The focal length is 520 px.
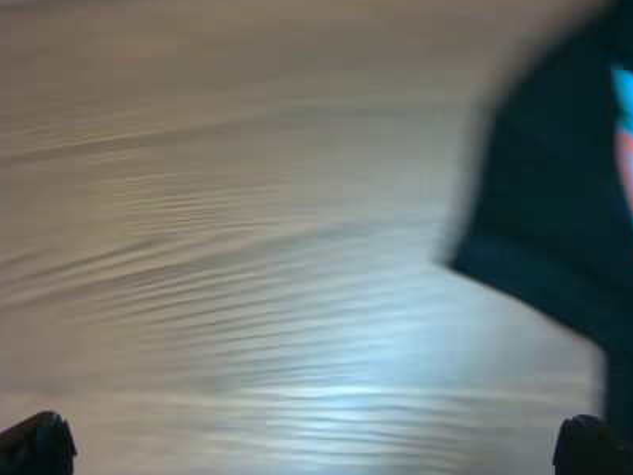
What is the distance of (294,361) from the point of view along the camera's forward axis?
0.367 metres

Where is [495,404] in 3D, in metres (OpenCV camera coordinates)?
(0.117, 0.109, 0.335)

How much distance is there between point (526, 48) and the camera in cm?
39.5

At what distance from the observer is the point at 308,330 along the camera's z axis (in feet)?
1.218

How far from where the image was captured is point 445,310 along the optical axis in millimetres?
357

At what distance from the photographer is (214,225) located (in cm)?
40.6

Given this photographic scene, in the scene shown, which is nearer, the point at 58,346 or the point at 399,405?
the point at 399,405

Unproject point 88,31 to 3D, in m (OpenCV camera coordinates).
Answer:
(-0.212, -0.192, 0.482)

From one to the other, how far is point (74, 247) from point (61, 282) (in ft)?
0.100

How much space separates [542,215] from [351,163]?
0.141 metres

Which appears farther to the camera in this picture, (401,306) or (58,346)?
(58,346)

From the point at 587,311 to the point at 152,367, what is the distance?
307mm

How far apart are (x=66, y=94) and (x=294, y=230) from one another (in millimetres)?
255

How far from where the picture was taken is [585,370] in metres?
0.330

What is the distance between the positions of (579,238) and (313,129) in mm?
208

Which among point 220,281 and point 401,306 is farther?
point 220,281

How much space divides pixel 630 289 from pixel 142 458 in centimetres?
35.2

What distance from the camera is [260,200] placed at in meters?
0.405

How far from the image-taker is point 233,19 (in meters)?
0.454

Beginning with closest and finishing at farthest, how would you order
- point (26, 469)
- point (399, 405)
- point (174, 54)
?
point (26, 469) < point (399, 405) < point (174, 54)

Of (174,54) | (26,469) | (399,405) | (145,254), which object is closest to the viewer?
(26,469)

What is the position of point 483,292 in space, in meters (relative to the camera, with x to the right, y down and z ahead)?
(0.115, 0.038, 0.355)

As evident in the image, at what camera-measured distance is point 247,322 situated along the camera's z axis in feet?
1.250
